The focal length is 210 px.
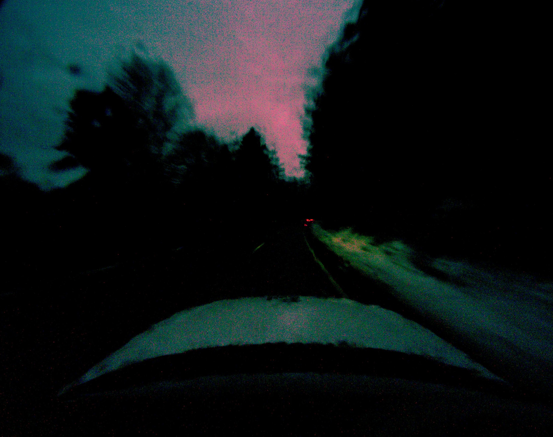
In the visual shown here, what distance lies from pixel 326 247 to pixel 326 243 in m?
0.91

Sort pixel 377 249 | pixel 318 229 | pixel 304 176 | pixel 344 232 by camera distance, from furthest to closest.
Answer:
pixel 304 176 > pixel 318 229 > pixel 344 232 > pixel 377 249

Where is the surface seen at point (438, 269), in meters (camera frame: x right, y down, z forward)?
(3.73, 1.21, 4.86)

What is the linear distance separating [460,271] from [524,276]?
39.5 inches

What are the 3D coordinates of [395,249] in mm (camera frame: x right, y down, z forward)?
(4053, 1117, 7315)

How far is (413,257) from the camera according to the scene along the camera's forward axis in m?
6.09

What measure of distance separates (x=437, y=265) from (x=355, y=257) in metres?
2.90

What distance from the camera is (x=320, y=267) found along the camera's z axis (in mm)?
6840

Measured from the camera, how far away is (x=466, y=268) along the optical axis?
4.30 metres

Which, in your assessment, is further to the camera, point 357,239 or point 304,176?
point 304,176

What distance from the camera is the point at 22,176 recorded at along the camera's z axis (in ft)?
64.8

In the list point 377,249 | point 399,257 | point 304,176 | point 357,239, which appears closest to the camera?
point 399,257

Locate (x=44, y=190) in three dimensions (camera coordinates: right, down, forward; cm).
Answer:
(-2295, -254, 2010)

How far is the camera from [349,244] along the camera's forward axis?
10938 millimetres

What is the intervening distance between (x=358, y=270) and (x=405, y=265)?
1485mm

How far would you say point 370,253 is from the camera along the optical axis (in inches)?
334

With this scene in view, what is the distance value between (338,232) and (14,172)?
2910 cm

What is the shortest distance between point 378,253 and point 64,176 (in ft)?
138

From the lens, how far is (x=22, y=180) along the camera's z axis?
64.0 feet

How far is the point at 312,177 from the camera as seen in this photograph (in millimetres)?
28145

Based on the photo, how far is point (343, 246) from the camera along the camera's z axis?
10927mm

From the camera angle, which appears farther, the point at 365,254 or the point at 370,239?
the point at 370,239
